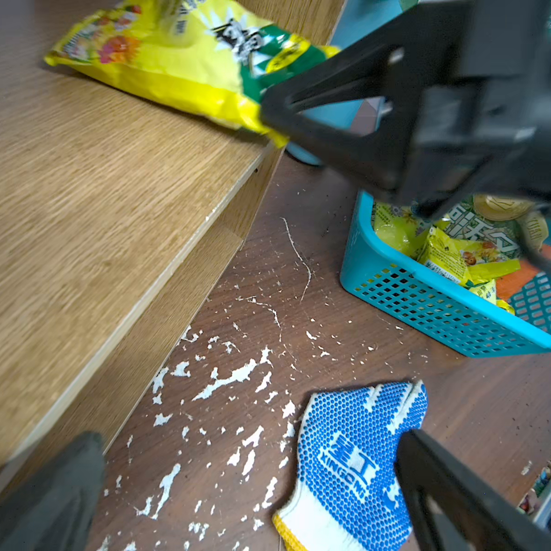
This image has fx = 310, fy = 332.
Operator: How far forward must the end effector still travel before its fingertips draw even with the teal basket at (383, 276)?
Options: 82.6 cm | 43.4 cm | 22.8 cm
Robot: 22.8 cm
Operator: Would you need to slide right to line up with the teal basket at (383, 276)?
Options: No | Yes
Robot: Yes
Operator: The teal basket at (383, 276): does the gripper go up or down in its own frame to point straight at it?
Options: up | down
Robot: down
